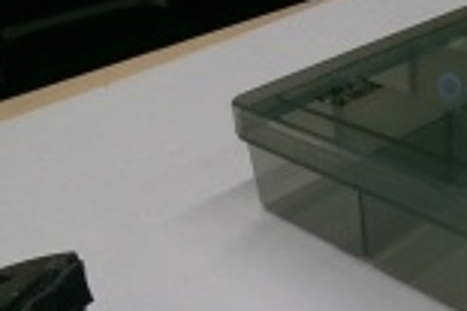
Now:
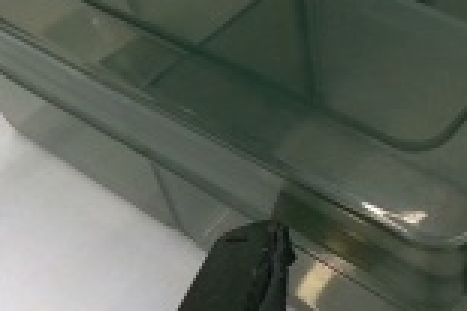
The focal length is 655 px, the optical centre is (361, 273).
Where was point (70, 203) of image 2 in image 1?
[296, 244]
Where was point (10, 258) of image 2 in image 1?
[260, 266]
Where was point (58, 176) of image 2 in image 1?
[289, 231]
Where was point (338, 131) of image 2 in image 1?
out of view
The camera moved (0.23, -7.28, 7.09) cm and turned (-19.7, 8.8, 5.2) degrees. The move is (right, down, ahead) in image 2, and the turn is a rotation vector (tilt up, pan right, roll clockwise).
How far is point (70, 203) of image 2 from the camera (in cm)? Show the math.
Same point in image 1: (296, 244)
Lens distortion: small
Corrected for the turn = (296, 244) rotated by (19.7, -8.8, -5.2) degrees = (168, 12)
Parallax in y = 12 - 203 = -191 px
Pixels from centre = 12 - 273 = -261 px
Depth = (focal length * move down - pixels from centre * move ahead) / parallax = (655 * (-7.28) - (-261) * 7.09) / (-191) = (-4768.4 - (-1850.49)) / (-191) = -2917.91 / (-191) = 15.3 cm
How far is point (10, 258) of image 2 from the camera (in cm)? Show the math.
Same point in image 1: (260, 266)
Lens distortion: small
Corrected for the turn = (260, 266) rotated by (19.7, -8.8, -5.2) degrees = (131, 41)
Parallax in y = 41 - 258 = -217 px
Pixels from centre = 41 - 273 = -232 px
Depth = (focal length * move down - pixels from centre * move ahead) / parallax = (655 * (-7.28) - (-232) * 7.09) / (-217) = (-4768.4 - (-1644.88)) / (-217) = -3123.52 / (-217) = 14.4 cm
